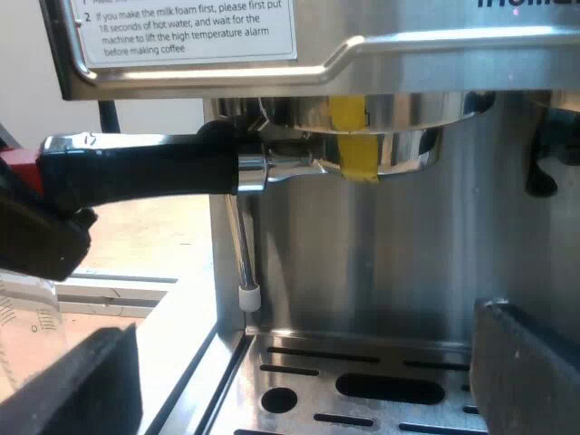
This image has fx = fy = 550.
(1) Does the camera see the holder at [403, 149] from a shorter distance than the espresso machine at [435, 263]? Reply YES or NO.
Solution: YES
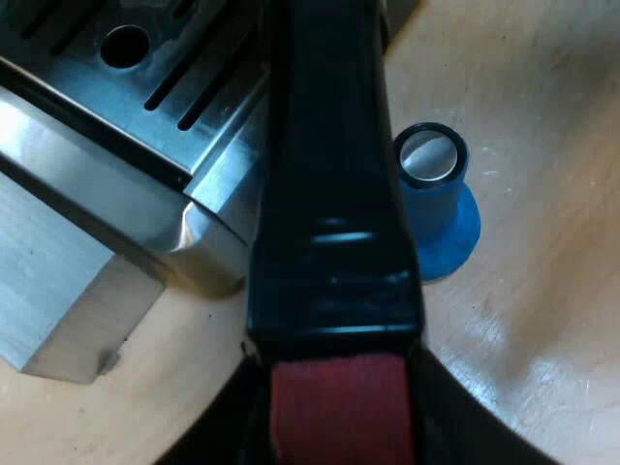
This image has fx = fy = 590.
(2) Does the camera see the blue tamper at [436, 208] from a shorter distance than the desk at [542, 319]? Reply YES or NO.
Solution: YES
